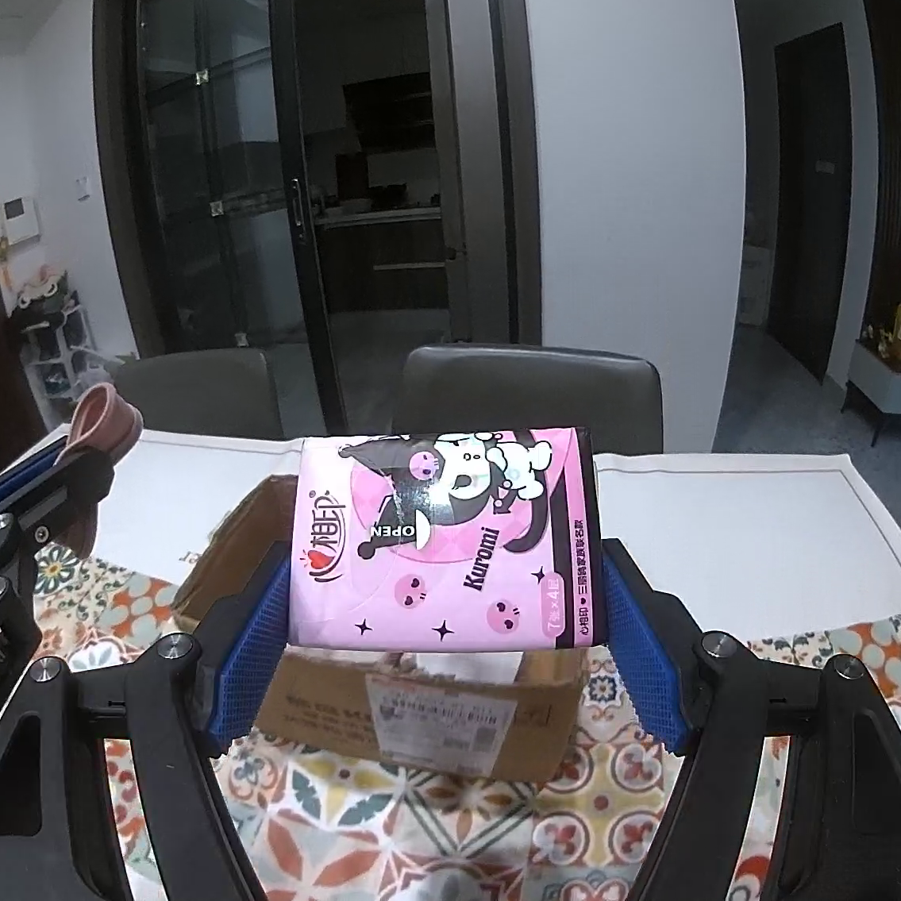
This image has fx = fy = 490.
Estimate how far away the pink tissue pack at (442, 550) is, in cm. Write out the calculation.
Real size ≈ 4.8 cm
Edges: (438, 436), (446, 652)
Apparent size = √((446 - 438)² + (652 - 436)²) = 216 px
Depth = focal length × real size / apparent size = 490 × 4.8 / 216 = 10.9 cm
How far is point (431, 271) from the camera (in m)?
3.252
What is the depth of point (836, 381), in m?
2.020
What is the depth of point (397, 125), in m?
3.035
